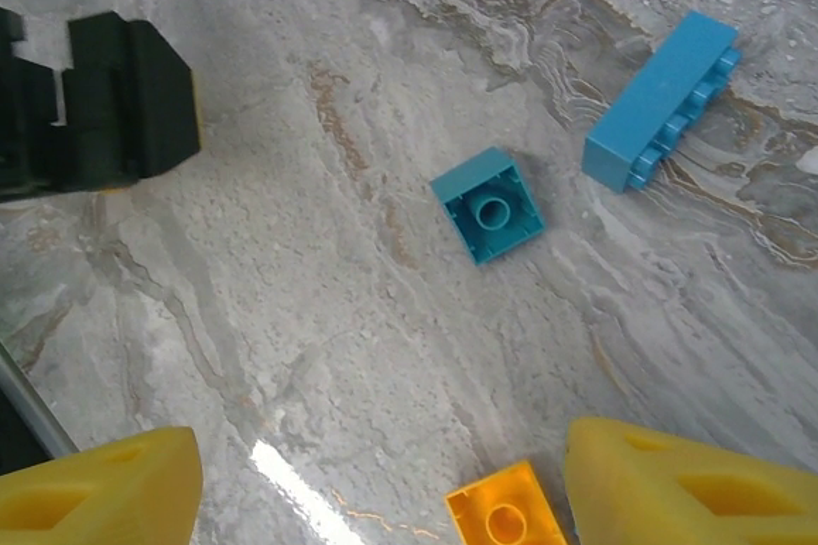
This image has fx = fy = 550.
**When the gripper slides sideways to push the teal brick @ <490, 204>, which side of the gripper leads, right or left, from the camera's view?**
Right

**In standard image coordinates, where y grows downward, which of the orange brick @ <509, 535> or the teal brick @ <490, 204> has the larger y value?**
The orange brick

